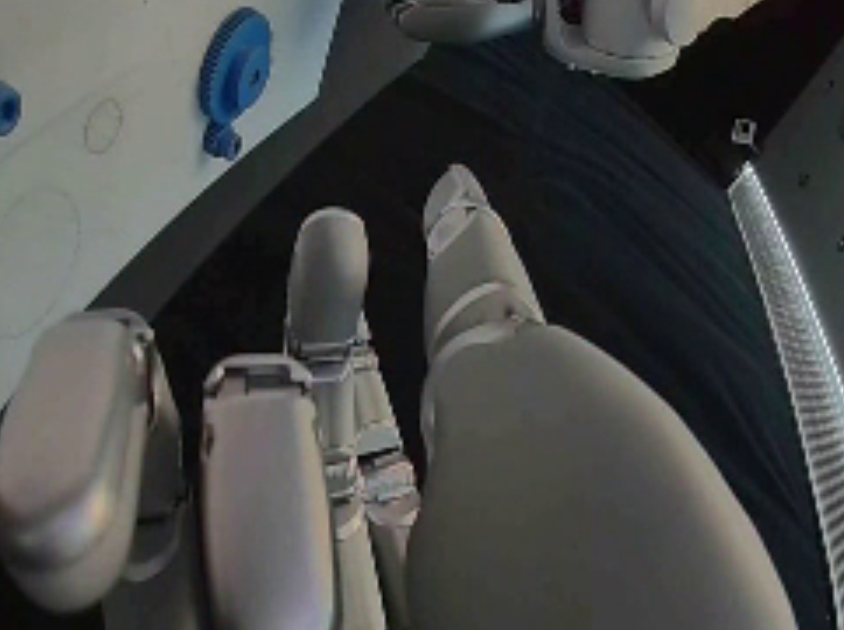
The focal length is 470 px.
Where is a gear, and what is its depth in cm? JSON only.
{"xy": [239, 61], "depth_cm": 23.8}
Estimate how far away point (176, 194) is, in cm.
26.7
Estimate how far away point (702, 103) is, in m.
2.634
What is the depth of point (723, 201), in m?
2.640
